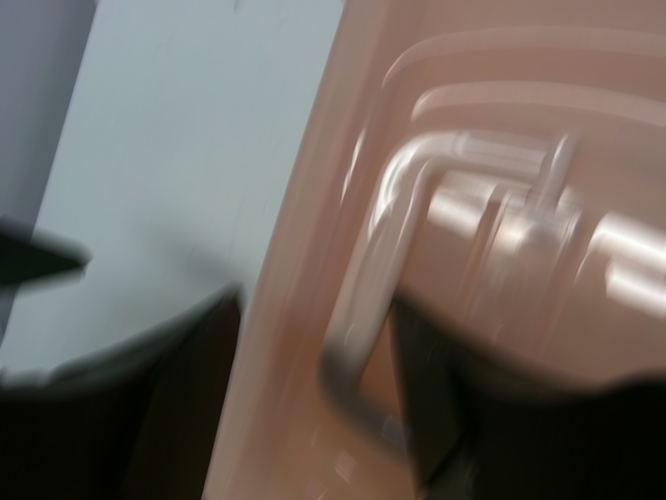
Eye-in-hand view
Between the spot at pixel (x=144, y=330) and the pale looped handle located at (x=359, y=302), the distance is 44.3 cm.
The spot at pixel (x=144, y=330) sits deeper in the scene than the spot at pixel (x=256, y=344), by 8.1 cm.
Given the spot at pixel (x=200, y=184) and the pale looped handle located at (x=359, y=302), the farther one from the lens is the spot at pixel (x=200, y=184).
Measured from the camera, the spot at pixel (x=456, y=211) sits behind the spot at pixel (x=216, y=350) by 2.2 cm.
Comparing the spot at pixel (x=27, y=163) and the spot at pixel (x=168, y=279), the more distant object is the spot at pixel (x=27, y=163).
